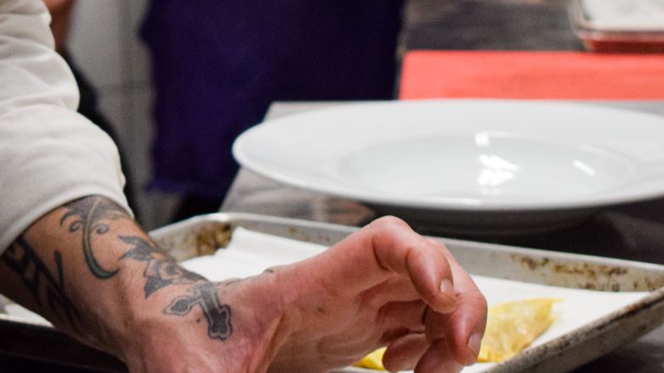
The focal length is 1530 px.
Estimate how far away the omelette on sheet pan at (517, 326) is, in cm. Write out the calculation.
Edges: (477, 361), (557, 301)
Actual span ≈ 6.3 cm
Apparent span = √((557 - 477)² + (361 - 301)²) = 100 px
Distance = focal length × actual span / apparent span = 1530 × 6.3 / 100 = 96.4 cm
